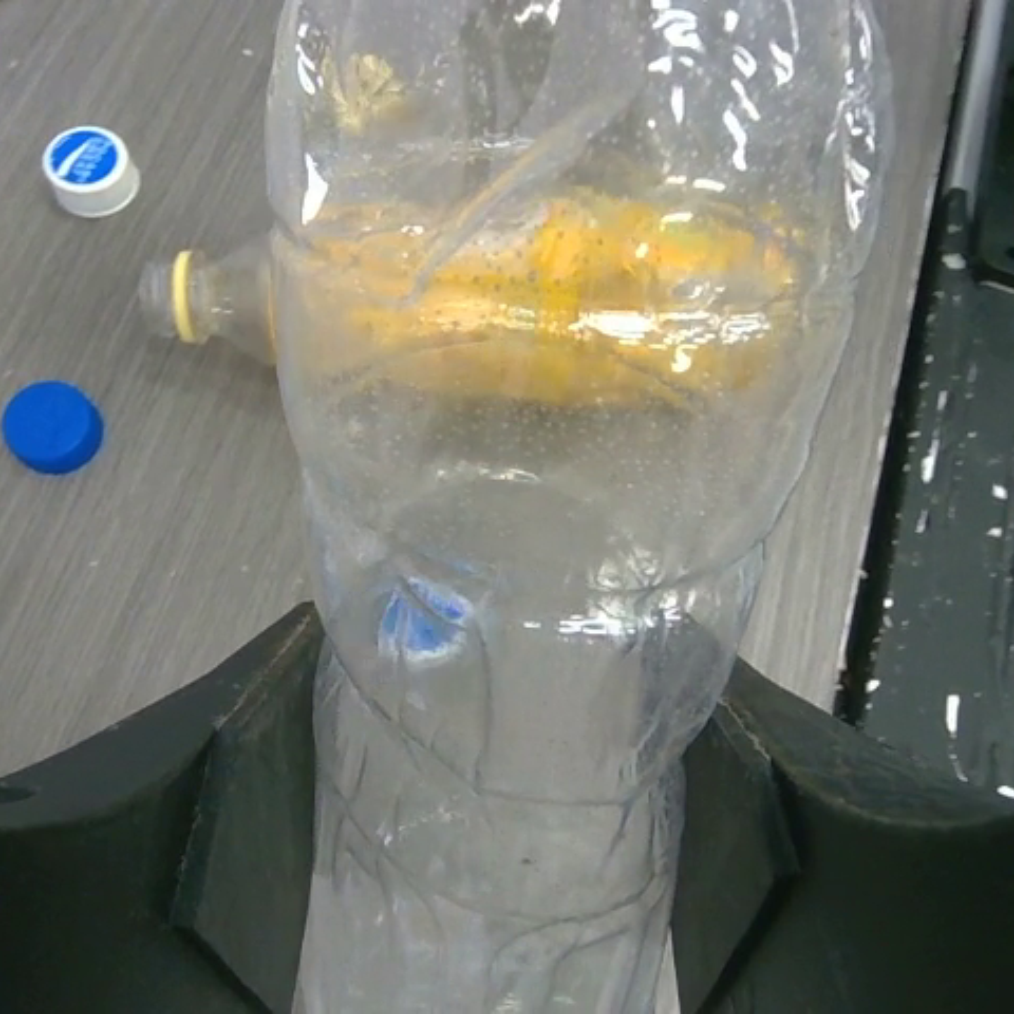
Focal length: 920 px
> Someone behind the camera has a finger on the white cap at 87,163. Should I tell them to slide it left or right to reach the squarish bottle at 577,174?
Right.
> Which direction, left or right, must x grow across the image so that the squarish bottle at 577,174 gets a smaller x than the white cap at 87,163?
Left.
